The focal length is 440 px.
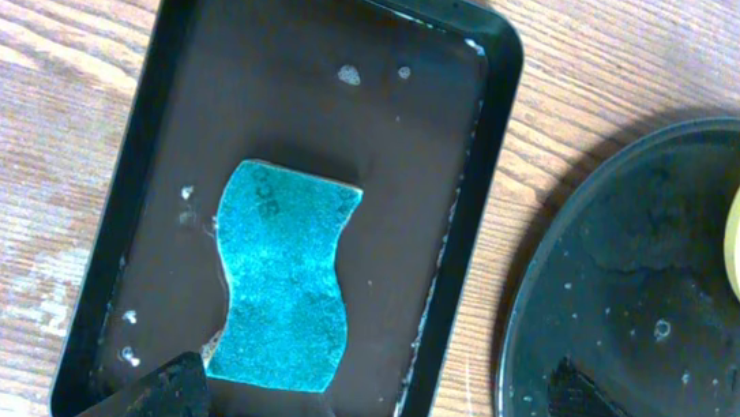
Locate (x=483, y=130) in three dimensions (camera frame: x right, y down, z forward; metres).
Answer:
(0.070, -0.048, 0.274)

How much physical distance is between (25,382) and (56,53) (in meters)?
0.17

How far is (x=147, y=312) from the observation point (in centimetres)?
24.0

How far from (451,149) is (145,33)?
0.19 m

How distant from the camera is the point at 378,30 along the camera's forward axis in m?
0.27

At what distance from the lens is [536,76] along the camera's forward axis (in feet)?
0.97

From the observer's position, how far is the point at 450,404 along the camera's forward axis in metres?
0.29

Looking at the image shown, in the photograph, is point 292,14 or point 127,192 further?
point 292,14

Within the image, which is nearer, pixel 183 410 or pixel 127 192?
pixel 183 410

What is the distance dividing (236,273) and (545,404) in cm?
22.4

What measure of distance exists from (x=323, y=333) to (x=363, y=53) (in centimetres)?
16.7

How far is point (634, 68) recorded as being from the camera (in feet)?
1.03

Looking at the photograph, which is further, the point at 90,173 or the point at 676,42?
the point at 676,42

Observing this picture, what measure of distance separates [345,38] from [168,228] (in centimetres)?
14.8

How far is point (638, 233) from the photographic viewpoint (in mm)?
311

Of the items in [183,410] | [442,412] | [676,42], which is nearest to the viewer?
[183,410]

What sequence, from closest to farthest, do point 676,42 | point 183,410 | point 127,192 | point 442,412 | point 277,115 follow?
point 183,410 → point 127,192 → point 277,115 → point 442,412 → point 676,42

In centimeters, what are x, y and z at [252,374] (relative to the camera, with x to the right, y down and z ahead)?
(-6.7, 9.5, 25.1)

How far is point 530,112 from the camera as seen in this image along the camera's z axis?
29.7cm

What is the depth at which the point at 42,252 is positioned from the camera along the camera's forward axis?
0.23 m

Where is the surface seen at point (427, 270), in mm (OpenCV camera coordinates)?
(36, 39, 276)

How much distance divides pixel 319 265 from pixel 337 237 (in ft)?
0.06

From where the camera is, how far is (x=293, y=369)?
256 mm
